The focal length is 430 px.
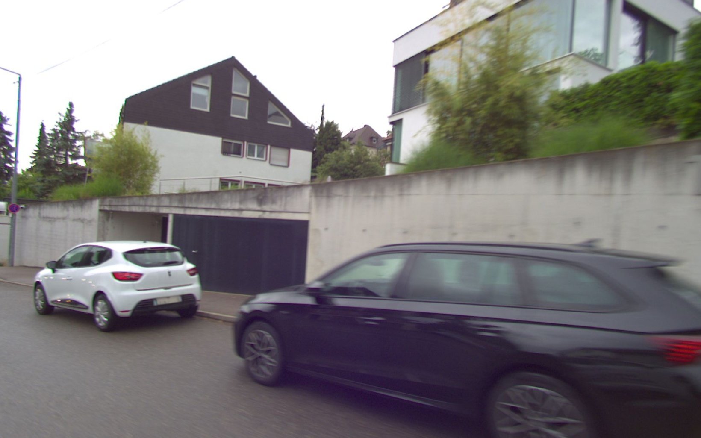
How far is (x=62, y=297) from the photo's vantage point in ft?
24.6

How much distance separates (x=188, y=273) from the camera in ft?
24.6

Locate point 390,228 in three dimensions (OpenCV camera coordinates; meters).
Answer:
(0.78, 0.19, 8.47)

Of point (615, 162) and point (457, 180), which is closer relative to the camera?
point (615, 162)

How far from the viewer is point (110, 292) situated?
6.48 meters

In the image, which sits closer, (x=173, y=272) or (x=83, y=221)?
(x=173, y=272)

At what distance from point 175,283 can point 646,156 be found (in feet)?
24.3

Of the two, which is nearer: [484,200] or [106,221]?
[484,200]

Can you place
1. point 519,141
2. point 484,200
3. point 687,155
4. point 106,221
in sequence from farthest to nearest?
point 106,221
point 519,141
point 484,200
point 687,155

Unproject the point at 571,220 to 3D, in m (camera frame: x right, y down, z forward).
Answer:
(3.30, 0.03, 6.57)

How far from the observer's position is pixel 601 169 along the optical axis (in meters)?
6.38

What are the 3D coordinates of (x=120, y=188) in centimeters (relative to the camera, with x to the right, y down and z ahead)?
(-986, -128, 1784)

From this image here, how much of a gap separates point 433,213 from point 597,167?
2647 millimetres

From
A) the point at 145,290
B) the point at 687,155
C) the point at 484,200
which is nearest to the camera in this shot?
the point at 687,155

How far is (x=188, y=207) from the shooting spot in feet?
41.0

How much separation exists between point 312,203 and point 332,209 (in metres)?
0.61

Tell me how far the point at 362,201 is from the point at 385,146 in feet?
200

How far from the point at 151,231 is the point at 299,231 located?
30.6ft

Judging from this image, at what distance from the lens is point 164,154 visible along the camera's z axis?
83.1 feet

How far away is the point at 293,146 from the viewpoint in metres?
29.7

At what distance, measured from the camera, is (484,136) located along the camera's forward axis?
9467mm

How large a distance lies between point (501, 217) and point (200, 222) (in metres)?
8.47

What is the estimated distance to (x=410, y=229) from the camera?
323 inches
